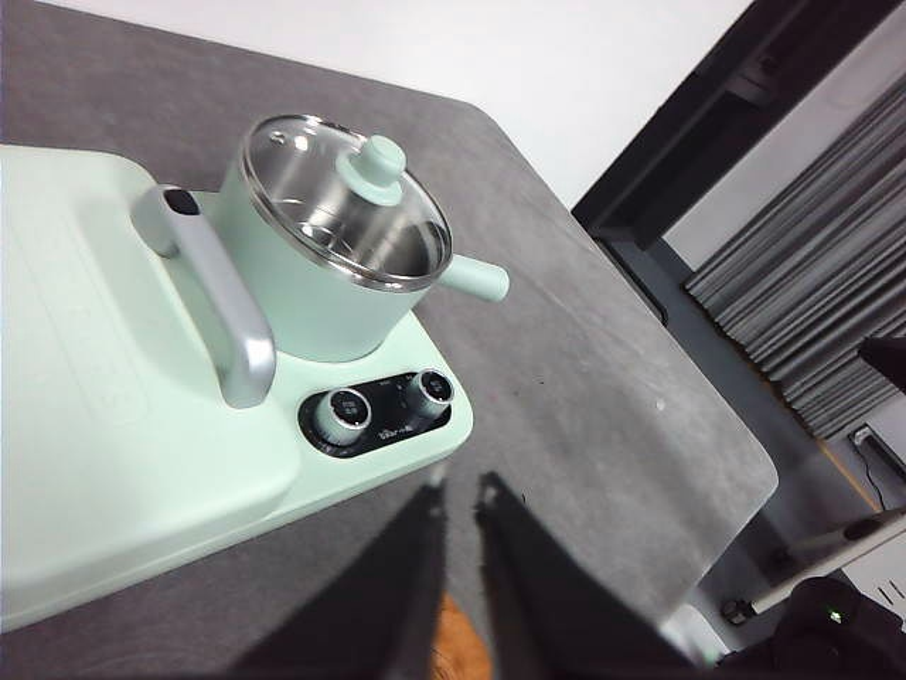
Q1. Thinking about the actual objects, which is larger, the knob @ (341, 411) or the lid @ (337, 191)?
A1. lid

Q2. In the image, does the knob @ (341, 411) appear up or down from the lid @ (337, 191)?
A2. down

